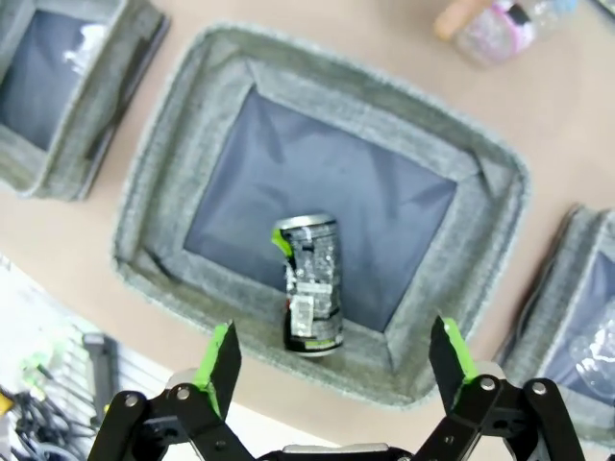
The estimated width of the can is 4.3 cm.
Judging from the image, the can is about 11.1 cm long.
